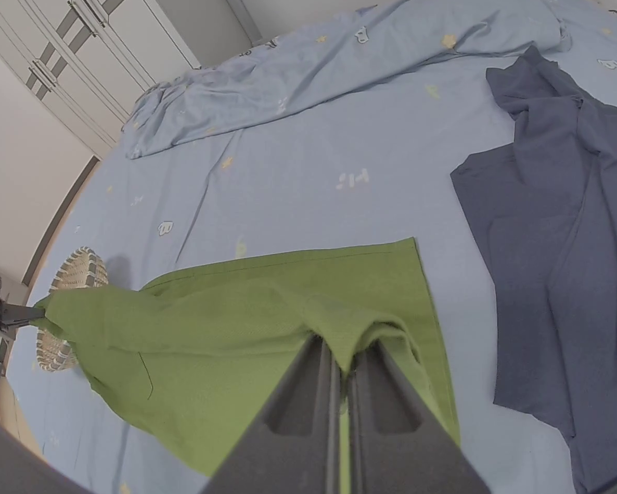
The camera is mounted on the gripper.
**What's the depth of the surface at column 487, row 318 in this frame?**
23.2 centimeters.

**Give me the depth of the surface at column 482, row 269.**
25.3 centimeters.

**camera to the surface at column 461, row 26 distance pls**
36.4 centimeters.

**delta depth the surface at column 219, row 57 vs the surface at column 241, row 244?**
68.2 centimeters.

